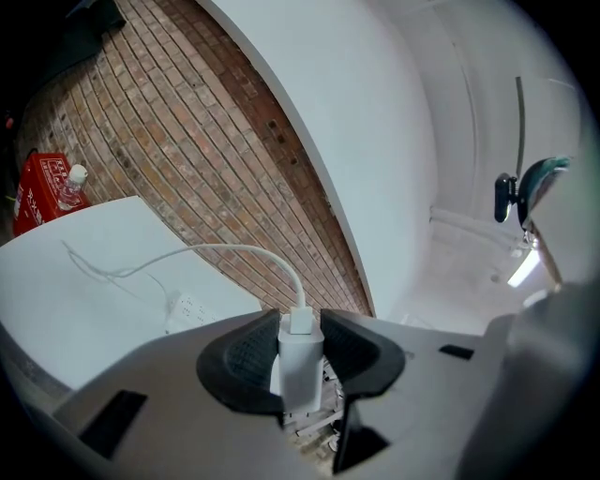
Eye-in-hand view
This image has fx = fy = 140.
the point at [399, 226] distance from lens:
110.4 cm.
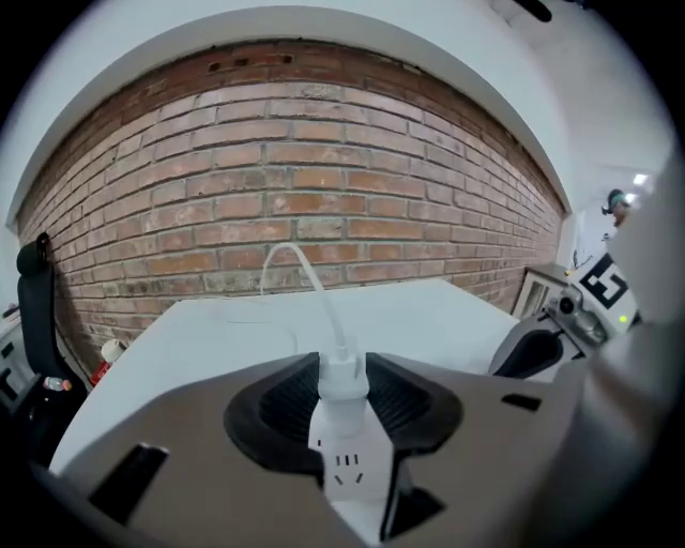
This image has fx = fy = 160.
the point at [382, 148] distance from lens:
34.7 cm.
